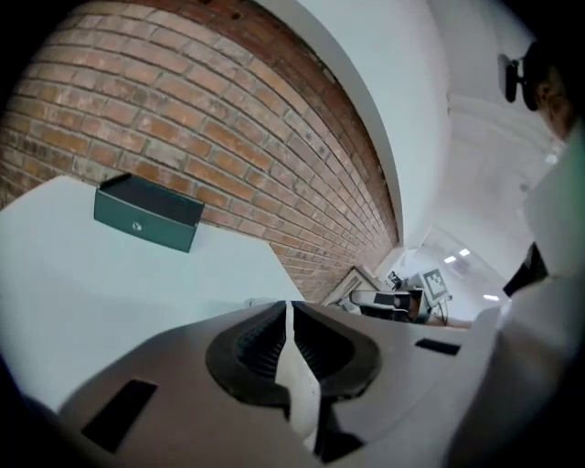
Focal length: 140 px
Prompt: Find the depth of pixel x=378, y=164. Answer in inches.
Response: ~28 in

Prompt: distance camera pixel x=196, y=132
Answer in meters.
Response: ~0.28 m

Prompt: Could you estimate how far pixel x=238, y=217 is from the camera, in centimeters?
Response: ~48 cm

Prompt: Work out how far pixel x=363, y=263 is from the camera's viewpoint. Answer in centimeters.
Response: ~163 cm

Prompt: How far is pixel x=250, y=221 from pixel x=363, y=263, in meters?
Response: ~1.59 m

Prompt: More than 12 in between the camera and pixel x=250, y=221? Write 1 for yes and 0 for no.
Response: 1

